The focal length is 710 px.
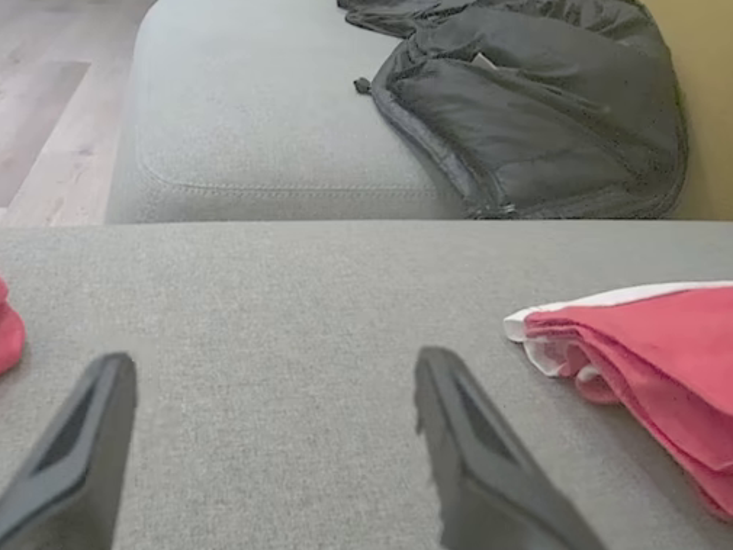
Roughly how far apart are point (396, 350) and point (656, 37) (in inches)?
23.59

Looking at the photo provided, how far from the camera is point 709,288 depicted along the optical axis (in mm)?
364

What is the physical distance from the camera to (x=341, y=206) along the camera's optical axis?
660 millimetres

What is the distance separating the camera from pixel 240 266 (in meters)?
0.414

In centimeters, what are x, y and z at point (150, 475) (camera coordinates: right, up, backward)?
(-8.1, -7.6, -26.1)

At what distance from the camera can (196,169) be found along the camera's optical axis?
0.647 meters

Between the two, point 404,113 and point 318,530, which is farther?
point 404,113

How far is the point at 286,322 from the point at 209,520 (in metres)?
0.128

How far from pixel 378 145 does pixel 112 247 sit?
0.340 m

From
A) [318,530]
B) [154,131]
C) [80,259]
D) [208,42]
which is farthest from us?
[208,42]

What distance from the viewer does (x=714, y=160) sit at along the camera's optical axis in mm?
763

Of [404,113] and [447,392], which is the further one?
[404,113]

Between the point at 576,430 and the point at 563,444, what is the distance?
0.012 meters

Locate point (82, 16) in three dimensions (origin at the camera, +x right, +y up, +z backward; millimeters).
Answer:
(-1161, 1059, -2769)

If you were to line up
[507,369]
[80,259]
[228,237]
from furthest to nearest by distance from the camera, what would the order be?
[228,237]
[80,259]
[507,369]

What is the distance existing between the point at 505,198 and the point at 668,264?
0.183 metres

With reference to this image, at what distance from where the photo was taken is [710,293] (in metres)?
0.356

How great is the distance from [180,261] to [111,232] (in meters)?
0.074

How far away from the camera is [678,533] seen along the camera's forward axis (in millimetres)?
276

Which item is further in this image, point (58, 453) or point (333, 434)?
point (333, 434)

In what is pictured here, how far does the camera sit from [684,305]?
0.341m

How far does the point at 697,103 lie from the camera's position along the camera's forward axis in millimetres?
775

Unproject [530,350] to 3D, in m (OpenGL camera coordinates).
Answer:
(0.076, -0.036, -0.353)
